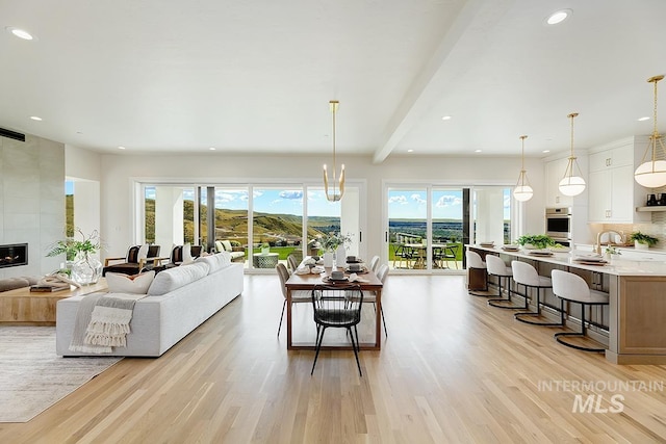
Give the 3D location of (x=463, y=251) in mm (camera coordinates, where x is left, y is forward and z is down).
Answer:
(-3265, 8258, 728)

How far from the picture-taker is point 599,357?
3312mm

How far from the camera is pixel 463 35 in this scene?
7.94 ft

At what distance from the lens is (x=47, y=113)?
4.98 meters

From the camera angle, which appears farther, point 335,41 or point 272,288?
point 272,288

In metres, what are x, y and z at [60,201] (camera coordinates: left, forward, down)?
(5.60, 6.80, -0.43)

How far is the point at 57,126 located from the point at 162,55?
3963mm

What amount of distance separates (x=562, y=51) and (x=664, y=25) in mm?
656

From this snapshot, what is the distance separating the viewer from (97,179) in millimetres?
7863

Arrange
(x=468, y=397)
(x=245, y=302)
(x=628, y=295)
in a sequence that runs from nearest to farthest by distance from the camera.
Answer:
(x=468, y=397) < (x=628, y=295) < (x=245, y=302)

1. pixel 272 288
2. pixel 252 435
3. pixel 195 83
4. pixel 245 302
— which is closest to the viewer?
pixel 252 435

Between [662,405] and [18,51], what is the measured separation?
6173 mm

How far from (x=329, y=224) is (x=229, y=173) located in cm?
272

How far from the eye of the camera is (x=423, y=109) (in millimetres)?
3943

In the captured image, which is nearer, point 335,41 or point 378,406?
point 378,406

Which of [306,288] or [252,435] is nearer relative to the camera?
[252,435]

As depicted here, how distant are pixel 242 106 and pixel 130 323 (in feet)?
9.89

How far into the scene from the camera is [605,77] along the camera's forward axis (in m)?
3.54

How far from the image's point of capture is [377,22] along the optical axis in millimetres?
2594

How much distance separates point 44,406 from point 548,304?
18.4ft

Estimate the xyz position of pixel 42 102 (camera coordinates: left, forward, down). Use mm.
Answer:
(3966, 4504, -1632)

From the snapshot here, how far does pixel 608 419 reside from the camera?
2.25 meters

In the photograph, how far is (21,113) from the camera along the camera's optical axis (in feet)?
16.4
